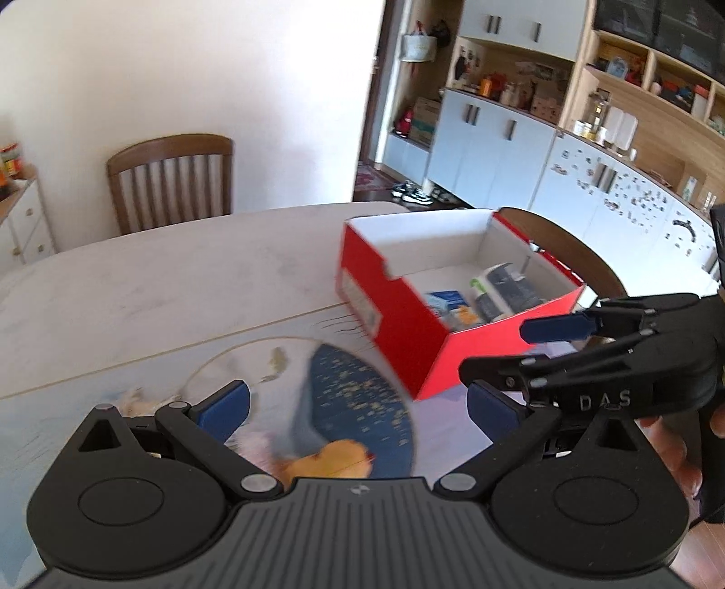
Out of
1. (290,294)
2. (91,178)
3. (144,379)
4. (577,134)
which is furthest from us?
(577,134)

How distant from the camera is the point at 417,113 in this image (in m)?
2.535

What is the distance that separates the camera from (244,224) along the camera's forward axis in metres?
0.575

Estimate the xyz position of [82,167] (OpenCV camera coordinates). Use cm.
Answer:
(-92.5, -45.2, 77.7)

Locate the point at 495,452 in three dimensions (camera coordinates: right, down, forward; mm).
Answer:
(31, 35, 69)

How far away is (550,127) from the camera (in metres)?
1.612

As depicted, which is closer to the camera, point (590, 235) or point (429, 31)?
point (590, 235)

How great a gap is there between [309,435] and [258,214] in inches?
17.49

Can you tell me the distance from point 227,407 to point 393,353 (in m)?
0.276

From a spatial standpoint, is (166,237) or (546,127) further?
(546,127)

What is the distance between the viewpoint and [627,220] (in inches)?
54.30

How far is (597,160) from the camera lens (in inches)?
56.34

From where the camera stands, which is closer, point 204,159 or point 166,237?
point 166,237

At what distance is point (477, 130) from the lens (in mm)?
2080

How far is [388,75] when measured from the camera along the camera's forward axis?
8.339ft

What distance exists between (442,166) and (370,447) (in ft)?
8.450

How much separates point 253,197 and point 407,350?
1109mm

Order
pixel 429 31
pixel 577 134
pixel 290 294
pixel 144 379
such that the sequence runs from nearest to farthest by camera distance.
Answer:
pixel 144 379 → pixel 290 294 → pixel 577 134 → pixel 429 31

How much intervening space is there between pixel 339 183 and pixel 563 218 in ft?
4.453

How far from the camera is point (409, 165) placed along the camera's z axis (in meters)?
2.790

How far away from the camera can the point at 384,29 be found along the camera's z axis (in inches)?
92.48

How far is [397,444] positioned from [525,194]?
6.875 ft

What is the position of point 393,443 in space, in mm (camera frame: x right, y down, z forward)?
(31, 136, 310)
